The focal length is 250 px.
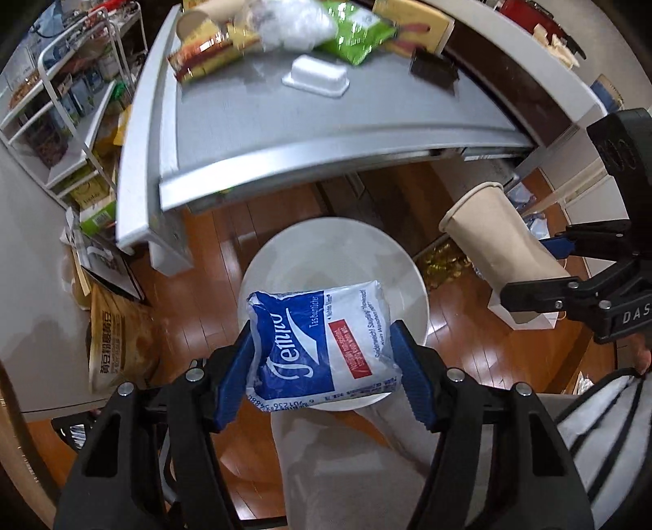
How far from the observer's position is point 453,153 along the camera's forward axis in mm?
176

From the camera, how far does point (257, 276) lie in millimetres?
342

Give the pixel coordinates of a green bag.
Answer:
(359, 41)

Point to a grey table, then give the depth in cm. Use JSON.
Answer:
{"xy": [326, 122], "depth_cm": 14.3}

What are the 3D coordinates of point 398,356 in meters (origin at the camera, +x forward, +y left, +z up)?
(0.091, -0.030, -0.036)

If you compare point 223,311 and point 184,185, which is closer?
point 184,185

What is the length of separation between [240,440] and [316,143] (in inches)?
34.93

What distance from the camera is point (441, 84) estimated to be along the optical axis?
18.8cm

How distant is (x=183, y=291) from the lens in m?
0.76

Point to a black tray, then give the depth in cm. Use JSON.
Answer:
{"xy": [434, 71], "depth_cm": 17.4}

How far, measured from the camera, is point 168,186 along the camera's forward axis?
0.11 meters

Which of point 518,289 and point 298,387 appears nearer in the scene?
point 298,387

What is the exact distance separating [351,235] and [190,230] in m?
0.69

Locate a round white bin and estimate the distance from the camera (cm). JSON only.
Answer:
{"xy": [326, 253], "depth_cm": 42.2}

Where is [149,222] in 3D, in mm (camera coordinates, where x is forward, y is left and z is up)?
(89, 76, 19)

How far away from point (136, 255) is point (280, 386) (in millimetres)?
966

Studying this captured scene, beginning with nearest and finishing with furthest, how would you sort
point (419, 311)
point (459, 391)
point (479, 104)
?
point (459, 391)
point (479, 104)
point (419, 311)

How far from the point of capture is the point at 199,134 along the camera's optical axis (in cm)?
12.7

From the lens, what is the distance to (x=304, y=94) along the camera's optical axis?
0.15 metres

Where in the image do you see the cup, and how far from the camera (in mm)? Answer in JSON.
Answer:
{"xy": [497, 241], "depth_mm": 116}

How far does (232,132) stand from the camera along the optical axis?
0.13m

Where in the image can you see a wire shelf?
(61, 102)

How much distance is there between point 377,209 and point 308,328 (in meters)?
0.81
